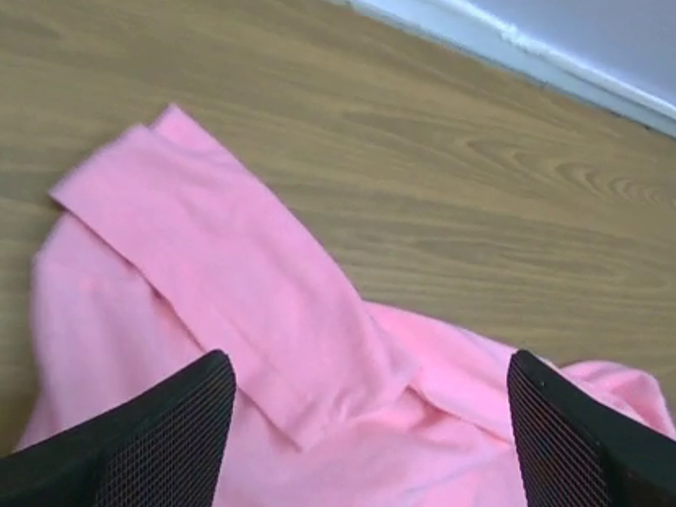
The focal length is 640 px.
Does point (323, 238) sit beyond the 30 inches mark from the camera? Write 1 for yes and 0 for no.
0
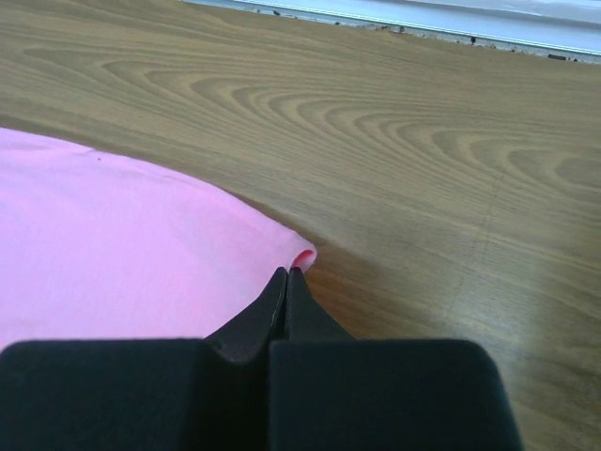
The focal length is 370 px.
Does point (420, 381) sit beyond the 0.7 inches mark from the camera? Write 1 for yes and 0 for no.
1
